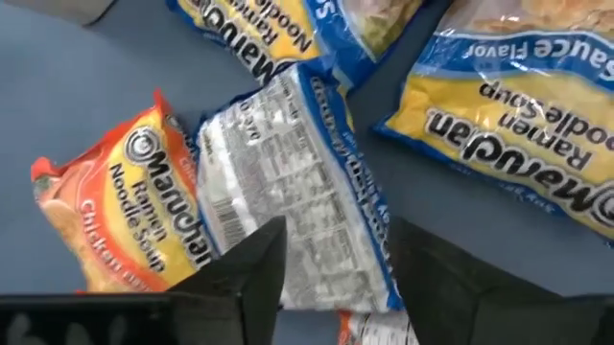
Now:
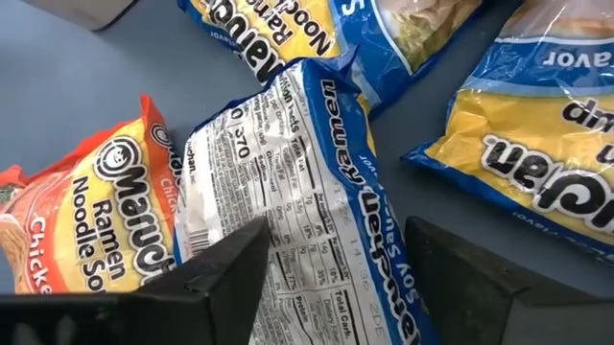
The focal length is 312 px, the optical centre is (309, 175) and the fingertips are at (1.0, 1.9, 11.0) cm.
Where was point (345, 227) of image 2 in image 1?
[340, 185]
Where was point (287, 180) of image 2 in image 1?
[293, 155]
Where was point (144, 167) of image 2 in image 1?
[165, 150]
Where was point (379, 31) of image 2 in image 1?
[348, 31]
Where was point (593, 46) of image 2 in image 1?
[497, 41]
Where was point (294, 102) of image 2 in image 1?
[292, 96]
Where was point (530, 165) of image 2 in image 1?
[458, 129]
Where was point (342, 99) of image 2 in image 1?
[327, 91]
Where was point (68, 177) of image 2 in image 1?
[104, 165]
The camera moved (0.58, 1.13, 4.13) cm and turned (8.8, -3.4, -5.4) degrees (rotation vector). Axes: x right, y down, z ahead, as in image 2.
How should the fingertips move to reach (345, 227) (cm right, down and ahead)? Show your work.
Same point in image 1: (340, 185)
Lens distortion: small, but the point shifts too little to triangulate reliably
Depth by eye ≈ 10.0 cm
Right of the camera = (x - centre x) × depth / focal length = (345 - 309) × 10.0 / 312 = 1.2 cm
Down from the camera = (y - centre y) × depth / focal length = (227 - 175) × 10.0 / 312 = 1.7 cm
From the fingertips = (right, down, depth) - fingertips = (1.2, 1.7, 10.0) - (1.0, 1.9, 11.0) = (0.2, -0.2, -1.0) cm
Between the fingers? yes
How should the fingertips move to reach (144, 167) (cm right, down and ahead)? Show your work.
Same point in image 1: (165, 150)
Lens distortion: small
With the camera's turn undone = (165, 150) rotated by (-8.8, 3.4, 5.4) degrees = (188, 186)
Parallax in x = 188 - 144 = 44 px
Pixels from centre = 188 - 309 = -121 px
Depth = (focal length × move right - pixels from centre × move ahead) / parallax = (312 × 0.58 - (-121) × 4.13) / 44 = (180.96 - (-499.73)) / 44 = 680.69 / 44 = 15.5 cm
Right of the camera = (x - centre x) × depth / focal length = (144 - 309) × 15.5 / 312 = -8.2 cm
Down from the camera = (y - centre y) × depth / focal length = (167 - 175) × 15.5 / 312 = -0.4 cm
From the fingertips = (right, down, depth) - fingertips = (-8.2, -0.4, 15.5) - (1.0, 1.9, 11.0) = (-9.2, -2.3, 4.5) cm
Between the fingers? no
